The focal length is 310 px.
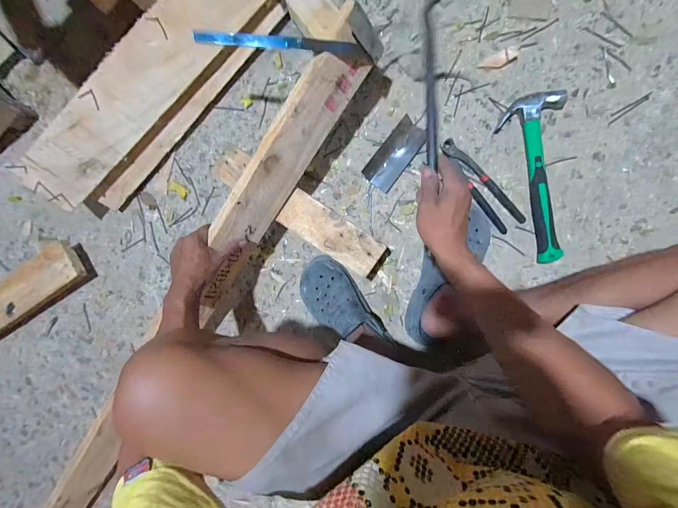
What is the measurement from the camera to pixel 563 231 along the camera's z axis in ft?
2.035

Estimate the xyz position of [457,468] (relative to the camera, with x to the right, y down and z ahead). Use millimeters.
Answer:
(125, 225, 330)

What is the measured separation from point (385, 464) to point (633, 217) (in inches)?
26.10

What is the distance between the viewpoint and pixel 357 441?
1.186ft

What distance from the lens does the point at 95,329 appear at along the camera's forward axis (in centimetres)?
80.9

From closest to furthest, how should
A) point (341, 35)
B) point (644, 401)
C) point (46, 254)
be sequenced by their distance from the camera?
1. point (644, 401)
2. point (341, 35)
3. point (46, 254)

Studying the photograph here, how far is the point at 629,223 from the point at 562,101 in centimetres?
26.7

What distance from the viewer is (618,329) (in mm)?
398

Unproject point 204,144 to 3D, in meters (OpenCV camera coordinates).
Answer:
(-0.323, -0.264, 0.756)

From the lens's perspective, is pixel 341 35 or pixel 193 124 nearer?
pixel 341 35

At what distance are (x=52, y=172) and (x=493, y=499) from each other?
3.025 ft

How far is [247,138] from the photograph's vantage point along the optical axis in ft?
2.414

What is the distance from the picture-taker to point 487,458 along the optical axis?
34.2 centimetres

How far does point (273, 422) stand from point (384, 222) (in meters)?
0.467

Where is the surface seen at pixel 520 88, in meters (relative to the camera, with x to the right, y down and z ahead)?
(0.366, -0.333, 0.631)

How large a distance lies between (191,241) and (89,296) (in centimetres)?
47.2

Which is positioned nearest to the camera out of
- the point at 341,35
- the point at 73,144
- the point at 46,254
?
the point at 341,35

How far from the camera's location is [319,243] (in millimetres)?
620

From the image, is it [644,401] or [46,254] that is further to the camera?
[46,254]

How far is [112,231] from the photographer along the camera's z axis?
794mm

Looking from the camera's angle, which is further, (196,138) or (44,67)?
(44,67)

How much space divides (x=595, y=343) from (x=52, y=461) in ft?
4.076

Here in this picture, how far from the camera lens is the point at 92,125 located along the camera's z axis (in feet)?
2.156
